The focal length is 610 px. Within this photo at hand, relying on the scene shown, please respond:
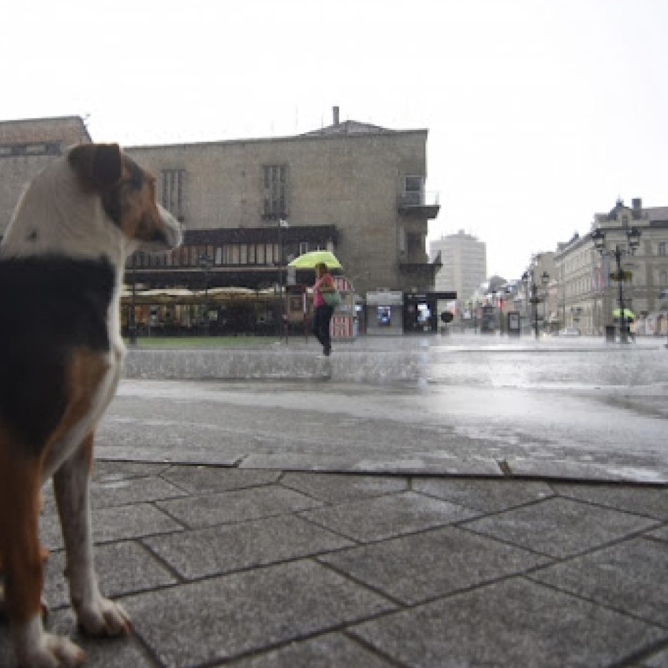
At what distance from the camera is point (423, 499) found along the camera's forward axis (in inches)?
105

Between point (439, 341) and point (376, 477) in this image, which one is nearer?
point (376, 477)

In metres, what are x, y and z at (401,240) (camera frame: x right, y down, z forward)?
(4.97, -6.97, 44.96)

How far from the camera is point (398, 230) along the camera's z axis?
147ft

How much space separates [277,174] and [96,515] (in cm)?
4520

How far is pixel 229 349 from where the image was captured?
18.0m

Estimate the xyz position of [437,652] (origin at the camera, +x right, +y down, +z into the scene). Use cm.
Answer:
(23, 72, 137)

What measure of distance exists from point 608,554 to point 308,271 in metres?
38.2

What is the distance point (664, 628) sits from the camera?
1488mm

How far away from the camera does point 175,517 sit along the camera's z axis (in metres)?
2.39

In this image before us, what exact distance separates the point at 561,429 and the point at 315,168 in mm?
43206

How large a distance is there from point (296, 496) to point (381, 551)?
0.75 m

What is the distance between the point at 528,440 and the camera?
4179 mm

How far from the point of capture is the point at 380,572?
1838 millimetres

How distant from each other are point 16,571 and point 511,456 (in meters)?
2.92

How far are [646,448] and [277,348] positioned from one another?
14.8 m

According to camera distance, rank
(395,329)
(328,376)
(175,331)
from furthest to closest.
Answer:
(395,329)
(175,331)
(328,376)

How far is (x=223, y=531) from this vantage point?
2.22m

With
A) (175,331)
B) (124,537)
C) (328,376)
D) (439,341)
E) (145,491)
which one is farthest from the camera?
(175,331)

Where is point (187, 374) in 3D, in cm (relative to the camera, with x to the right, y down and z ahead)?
(-229, 63, 952)

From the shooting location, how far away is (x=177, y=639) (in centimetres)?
143

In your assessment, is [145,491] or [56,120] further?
[56,120]

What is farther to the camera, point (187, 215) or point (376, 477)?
point (187, 215)
